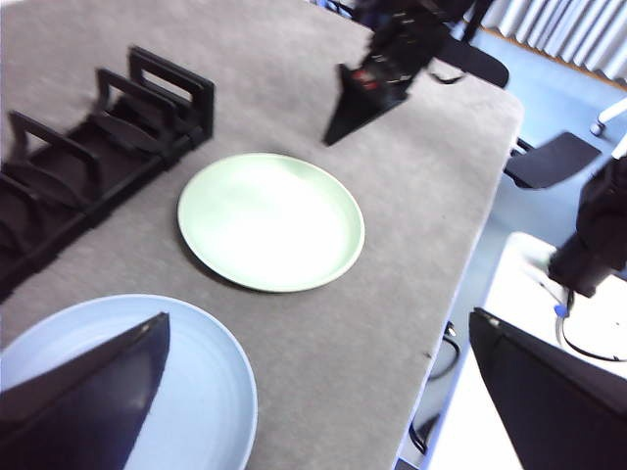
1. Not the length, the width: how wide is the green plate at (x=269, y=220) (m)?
0.209 meters wide.
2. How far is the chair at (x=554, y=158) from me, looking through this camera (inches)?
51.5 inches.
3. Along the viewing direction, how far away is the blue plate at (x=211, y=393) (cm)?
It's about 36.8 centimeters away.
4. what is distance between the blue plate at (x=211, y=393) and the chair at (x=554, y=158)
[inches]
I get 50.0 inches.
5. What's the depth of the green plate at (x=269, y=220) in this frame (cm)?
Its depth is about 50.7 centimeters.
